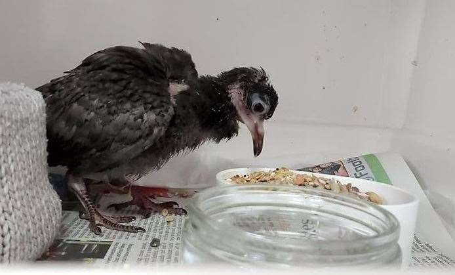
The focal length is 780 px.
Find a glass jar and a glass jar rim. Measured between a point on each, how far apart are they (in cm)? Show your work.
Glass jar: at (288, 228), depth ≈ 31.9 cm
Glass jar rim: at (304, 243), depth ≈ 26.8 cm
Gap across the image ≈ 0.2 cm
Depth gap = 31.9 - 26.8 = 5.1 cm
Total distance = √(gap across the image² + depth gap²) = √(0.2² + 5.1²) = 5.1 cm
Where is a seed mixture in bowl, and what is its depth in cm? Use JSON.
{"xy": [305, 182], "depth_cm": 38.2}
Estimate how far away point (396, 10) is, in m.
0.48
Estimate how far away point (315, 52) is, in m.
0.49
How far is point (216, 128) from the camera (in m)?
0.41
